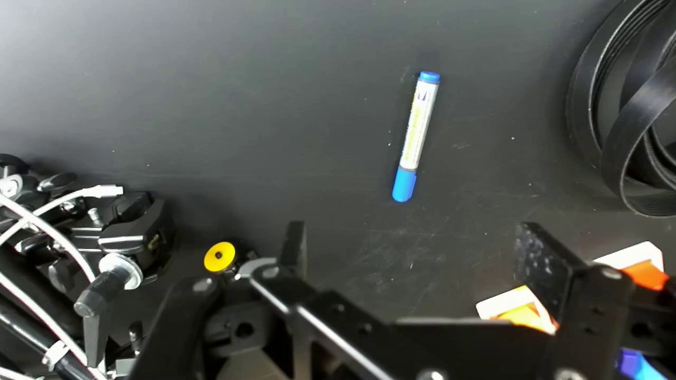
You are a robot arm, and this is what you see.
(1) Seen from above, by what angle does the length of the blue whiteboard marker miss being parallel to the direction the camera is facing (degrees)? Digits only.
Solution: 10
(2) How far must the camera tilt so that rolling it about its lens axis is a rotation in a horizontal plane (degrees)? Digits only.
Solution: 29
